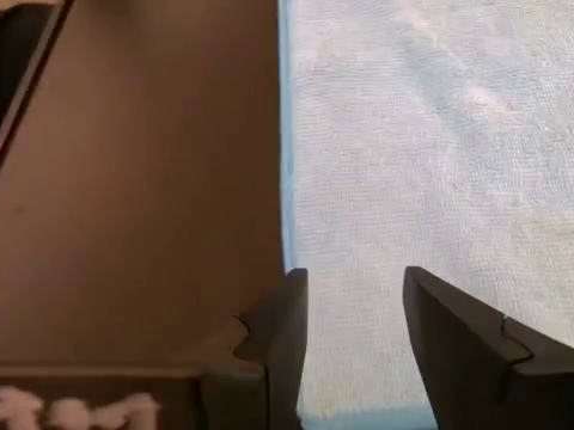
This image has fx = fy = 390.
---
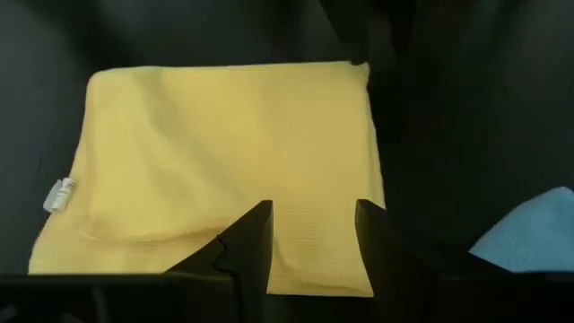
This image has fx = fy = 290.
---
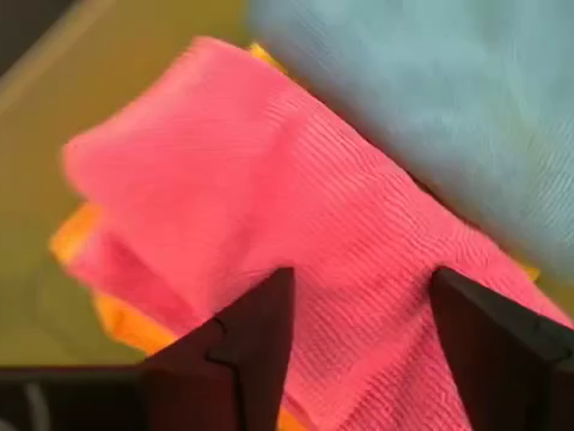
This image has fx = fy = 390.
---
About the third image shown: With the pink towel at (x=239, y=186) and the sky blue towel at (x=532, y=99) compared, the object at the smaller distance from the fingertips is the pink towel.
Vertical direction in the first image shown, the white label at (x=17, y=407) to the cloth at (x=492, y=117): up.
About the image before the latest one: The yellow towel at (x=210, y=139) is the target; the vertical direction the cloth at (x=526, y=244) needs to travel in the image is up.
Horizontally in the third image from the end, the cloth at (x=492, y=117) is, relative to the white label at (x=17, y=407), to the right.
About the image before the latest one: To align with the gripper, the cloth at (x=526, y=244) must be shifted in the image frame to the left.
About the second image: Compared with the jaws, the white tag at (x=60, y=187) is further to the left in the image.
